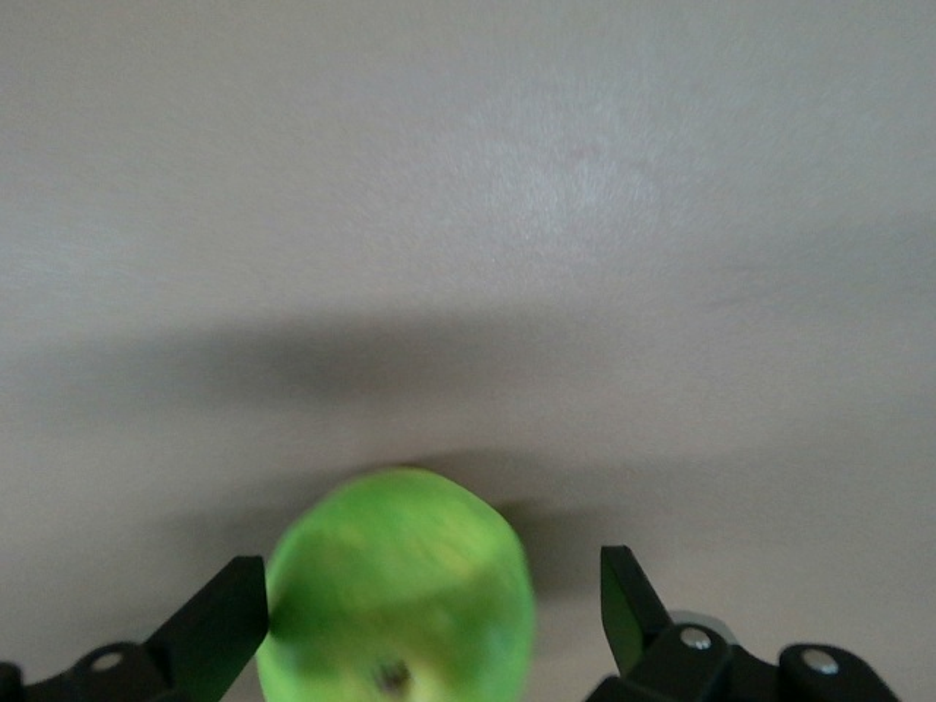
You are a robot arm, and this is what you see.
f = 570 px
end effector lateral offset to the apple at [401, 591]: left: 0.6 cm
